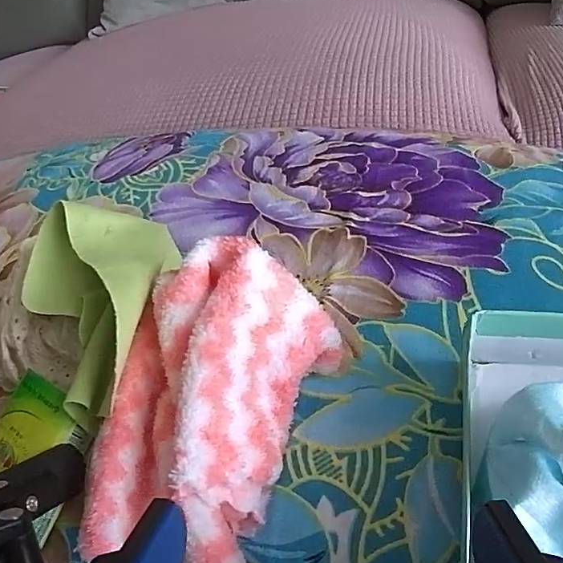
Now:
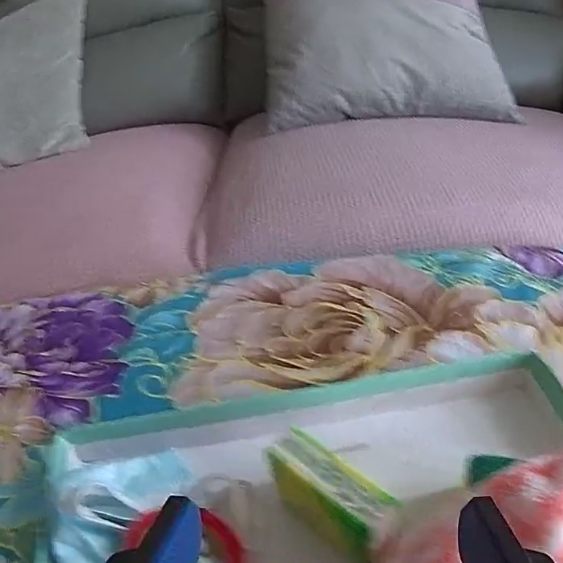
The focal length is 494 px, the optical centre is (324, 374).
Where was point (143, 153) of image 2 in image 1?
[411, 10]
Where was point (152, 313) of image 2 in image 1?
[520, 179]
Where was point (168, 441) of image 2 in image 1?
out of view
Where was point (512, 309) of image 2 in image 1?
out of view
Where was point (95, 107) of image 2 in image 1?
out of view
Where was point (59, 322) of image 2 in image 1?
[374, 159]
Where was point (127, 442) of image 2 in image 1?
out of view
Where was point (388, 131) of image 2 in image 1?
out of view
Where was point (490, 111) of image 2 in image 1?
out of view
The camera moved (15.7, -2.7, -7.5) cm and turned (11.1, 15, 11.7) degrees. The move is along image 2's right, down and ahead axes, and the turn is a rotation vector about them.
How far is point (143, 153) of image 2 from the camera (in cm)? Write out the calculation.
Same point in image 1: (411, 10)
Lens distortion: too large to triangulate
Depth by eye ≈ 66.4 cm
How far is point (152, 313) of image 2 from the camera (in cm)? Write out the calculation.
Same point in image 1: (520, 179)
Lens distortion: too large to triangulate
Depth by eye ≈ 37.1 cm
